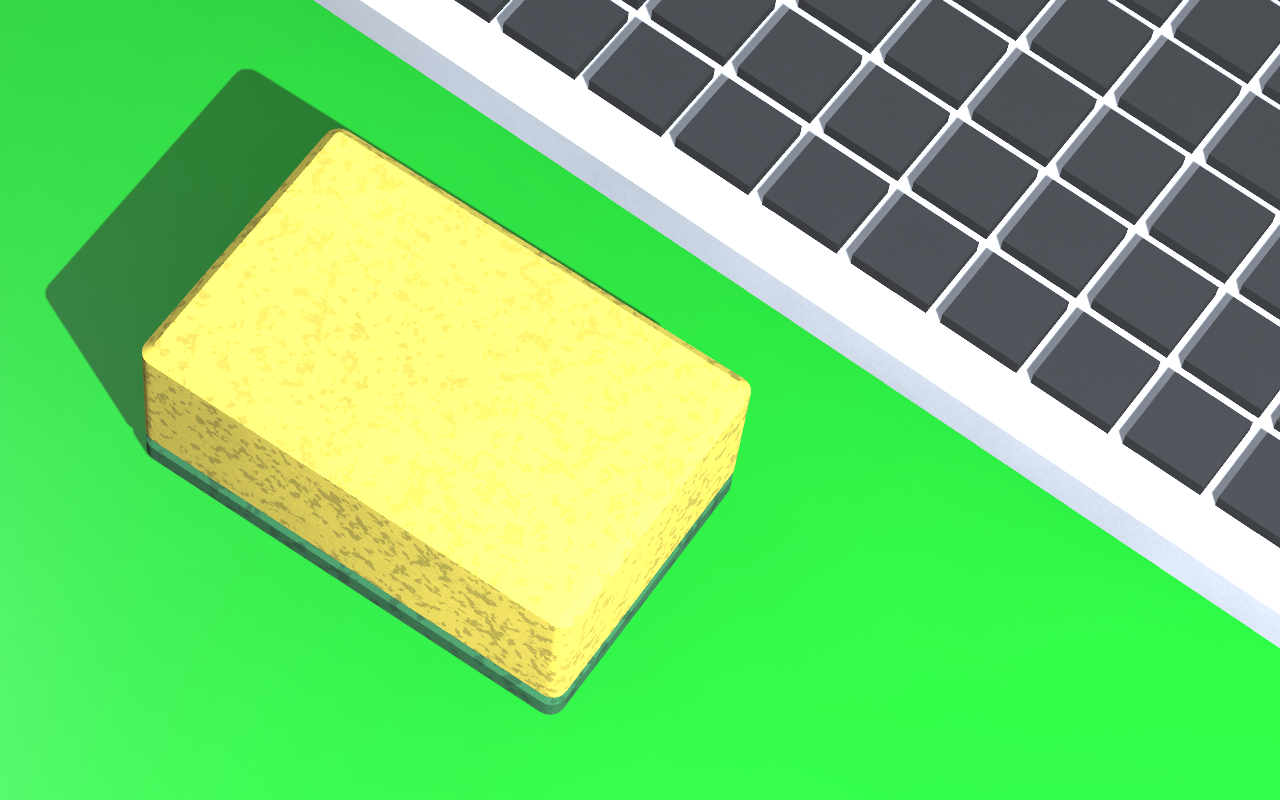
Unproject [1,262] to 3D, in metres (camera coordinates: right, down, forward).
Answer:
(-0.112, -0.024, 0.727)

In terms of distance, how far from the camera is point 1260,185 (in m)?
0.74

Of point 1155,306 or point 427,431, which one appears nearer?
point 427,431

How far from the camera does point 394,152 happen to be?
0.74 m

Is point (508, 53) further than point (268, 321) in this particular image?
Yes

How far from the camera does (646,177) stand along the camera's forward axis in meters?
0.73

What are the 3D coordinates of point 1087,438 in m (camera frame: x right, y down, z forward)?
(0.077, 0.007, 0.712)

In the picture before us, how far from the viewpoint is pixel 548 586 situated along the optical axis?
665mm

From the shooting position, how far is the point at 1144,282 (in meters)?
0.72

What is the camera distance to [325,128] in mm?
746

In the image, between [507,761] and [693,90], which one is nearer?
[507,761]

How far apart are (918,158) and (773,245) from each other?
3.2 cm

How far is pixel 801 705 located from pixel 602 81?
118 millimetres

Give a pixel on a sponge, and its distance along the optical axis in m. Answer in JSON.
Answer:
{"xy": [442, 418], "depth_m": 0.678}

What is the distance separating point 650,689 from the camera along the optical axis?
69.8 centimetres

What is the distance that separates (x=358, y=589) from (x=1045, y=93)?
153 mm

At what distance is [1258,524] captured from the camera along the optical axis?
2.308ft

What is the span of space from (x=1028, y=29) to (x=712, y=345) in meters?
0.08
